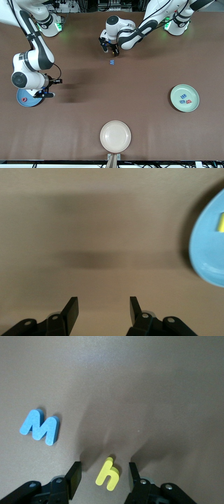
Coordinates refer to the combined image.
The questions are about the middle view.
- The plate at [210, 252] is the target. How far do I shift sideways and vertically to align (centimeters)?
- 18.6 cm to the right and 5.1 cm up.
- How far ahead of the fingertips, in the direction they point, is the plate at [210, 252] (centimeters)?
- 8.1 cm.
